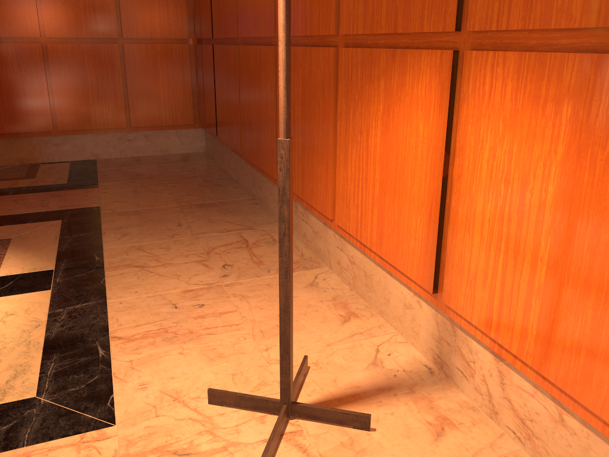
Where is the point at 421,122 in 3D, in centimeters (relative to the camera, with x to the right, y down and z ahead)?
(37, -27, 165)

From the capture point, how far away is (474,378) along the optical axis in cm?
162

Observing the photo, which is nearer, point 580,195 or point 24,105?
point 580,195

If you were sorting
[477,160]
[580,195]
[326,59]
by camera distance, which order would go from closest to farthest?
[580,195] → [477,160] → [326,59]

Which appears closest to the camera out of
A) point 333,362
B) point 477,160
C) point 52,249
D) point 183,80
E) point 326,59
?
point 477,160

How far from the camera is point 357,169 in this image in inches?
82.6

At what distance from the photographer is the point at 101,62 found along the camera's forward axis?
4.73m

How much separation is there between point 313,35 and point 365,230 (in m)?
0.95

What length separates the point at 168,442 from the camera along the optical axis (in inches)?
57.6

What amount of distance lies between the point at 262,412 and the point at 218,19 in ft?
10.6

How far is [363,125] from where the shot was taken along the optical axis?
79.1 inches

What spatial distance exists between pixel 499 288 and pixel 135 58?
14.1 ft

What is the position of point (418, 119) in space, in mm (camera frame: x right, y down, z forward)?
(359, -278, 1662)

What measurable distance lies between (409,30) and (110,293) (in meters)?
1.65

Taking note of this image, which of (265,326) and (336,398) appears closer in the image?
(336,398)

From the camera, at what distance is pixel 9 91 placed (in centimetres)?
453

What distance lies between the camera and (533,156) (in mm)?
1236

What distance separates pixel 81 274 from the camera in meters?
2.51

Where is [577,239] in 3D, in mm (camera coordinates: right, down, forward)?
(593, 70, 1144)

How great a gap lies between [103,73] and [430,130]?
13.0ft

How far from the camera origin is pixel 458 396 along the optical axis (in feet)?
5.45

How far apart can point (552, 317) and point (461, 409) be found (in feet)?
1.72

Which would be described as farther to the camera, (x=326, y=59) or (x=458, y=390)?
(x=326, y=59)
